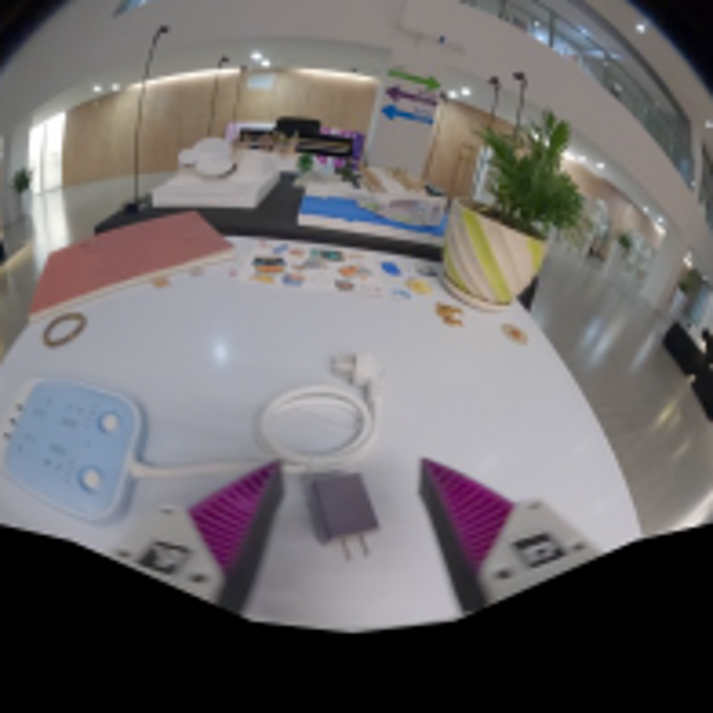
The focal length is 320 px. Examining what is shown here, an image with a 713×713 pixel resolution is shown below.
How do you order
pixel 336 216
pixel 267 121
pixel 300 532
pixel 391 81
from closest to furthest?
pixel 300 532 < pixel 336 216 < pixel 391 81 < pixel 267 121

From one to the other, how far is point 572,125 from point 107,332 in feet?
16.585

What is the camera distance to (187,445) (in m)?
0.224

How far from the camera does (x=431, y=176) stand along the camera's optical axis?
16.190ft

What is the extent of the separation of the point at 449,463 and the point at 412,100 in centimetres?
367.7

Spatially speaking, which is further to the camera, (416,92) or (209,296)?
(416,92)

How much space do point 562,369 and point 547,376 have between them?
52 millimetres

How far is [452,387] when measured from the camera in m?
0.342

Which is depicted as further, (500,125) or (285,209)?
(500,125)

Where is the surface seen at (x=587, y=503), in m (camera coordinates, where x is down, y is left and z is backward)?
(0.158, -0.243, -0.237)

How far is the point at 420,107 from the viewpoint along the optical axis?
259.7 centimetres

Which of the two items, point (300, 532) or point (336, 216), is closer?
point (300, 532)

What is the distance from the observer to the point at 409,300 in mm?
477

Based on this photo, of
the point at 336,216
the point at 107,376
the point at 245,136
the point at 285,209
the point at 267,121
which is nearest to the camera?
the point at 107,376

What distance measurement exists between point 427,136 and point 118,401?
12.290 feet

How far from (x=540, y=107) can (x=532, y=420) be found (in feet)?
14.480

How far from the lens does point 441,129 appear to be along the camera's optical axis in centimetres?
430.9

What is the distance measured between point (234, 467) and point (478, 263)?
415mm

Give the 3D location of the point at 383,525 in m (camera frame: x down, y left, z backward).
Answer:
(0.125, -0.020, -0.210)

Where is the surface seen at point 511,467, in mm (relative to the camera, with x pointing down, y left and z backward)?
(108, -149, -268)

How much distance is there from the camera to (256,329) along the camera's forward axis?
35.5 centimetres

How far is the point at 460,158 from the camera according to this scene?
4687mm

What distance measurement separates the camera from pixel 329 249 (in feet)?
1.858
